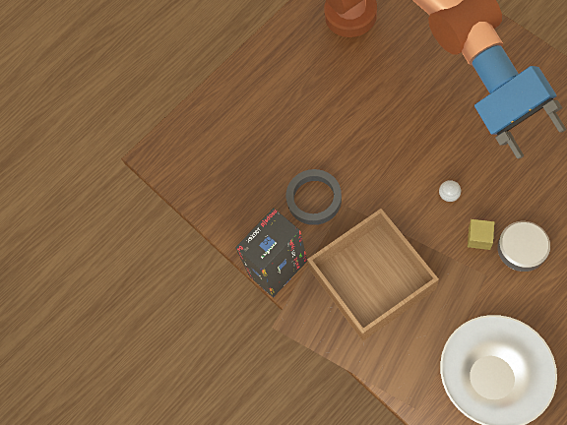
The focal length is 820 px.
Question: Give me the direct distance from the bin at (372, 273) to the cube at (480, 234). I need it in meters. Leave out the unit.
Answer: 0.20

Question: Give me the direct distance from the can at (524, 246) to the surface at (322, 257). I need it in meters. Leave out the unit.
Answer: 0.35

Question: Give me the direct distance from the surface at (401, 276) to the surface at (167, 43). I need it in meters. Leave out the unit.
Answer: 1.26

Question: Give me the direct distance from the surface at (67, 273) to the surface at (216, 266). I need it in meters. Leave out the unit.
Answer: 0.41

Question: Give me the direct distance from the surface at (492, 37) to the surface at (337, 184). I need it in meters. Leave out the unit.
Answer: 0.38

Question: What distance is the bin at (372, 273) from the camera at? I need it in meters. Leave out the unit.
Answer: 1.49

